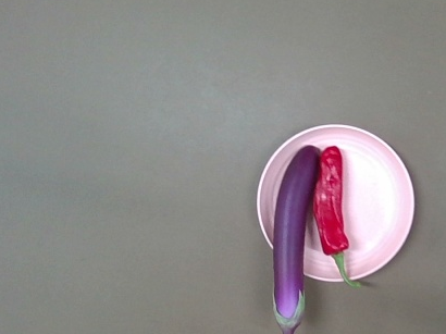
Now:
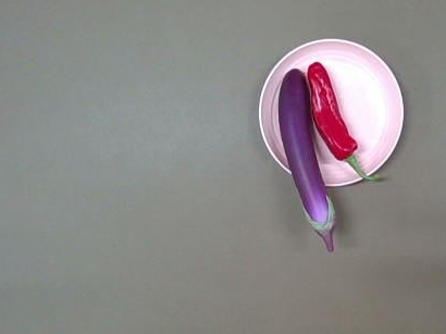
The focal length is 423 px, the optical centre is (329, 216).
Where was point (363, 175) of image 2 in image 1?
[346, 278]
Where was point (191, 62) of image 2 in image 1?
[210, 107]
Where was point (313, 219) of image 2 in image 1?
[279, 311]
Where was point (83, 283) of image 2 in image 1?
[41, 290]
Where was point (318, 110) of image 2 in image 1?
[319, 197]
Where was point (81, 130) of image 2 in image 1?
[84, 141]
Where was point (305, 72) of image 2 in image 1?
[320, 152]
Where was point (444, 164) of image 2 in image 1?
[439, 288]
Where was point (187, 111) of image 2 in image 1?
[192, 154]
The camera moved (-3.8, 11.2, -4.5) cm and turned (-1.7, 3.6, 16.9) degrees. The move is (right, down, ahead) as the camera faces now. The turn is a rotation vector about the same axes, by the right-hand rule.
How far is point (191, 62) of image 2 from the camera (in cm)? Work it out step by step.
In image 1: (210, 107)
Lens distortion: small
With the camera's turn undone = (210, 107) rotated by (1.7, -3.6, -16.9) degrees = (151, 136)
Shift in y = 136 − 62 = 74 px
Pixels from centre = 136 − 216 = -80 px
Depth = (focal length × move down − pixels from centre × move ahead) ÷ shift = (423 × 11.2 − (-80) × (-4.5)) ÷ 74 = (4737.6 − 360) ÷ 74 = 4377.6 ÷ 74 = 59.2 cm
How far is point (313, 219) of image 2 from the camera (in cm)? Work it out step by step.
In image 1: (279, 311)
Lens distortion: small
With the camera's turn undone = (279, 311) rotated by (1.7, -3.6, -16.9) degrees = (281, 313)
Shift in y = 313 − 219 = 94 px
Pixels from centre = 313 − 216 = 97 px
Depth = (focal length × move down − pixels from centre × move ahead) ÷ shift = (423 × 11.2 − 97 × (-4.5)) ÷ 94 = (4737.6 − (-436.5)) ÷ 94 = 5174.1 ÷ 94 = 55.0 cm
